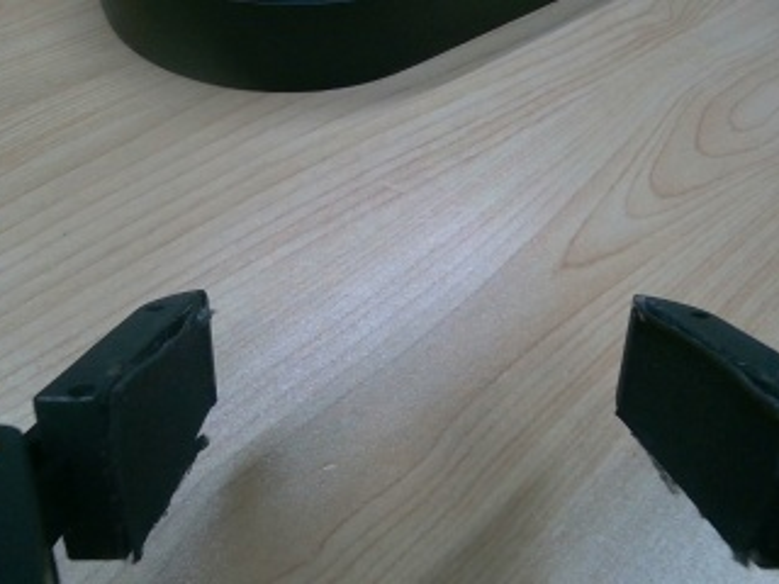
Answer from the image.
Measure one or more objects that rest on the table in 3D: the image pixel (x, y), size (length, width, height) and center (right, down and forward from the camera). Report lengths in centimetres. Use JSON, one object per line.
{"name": "black plastic object", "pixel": [125, 422], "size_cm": [4.8, 1.6, 4.3], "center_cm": [-4.3, 2.3, 9.4]}

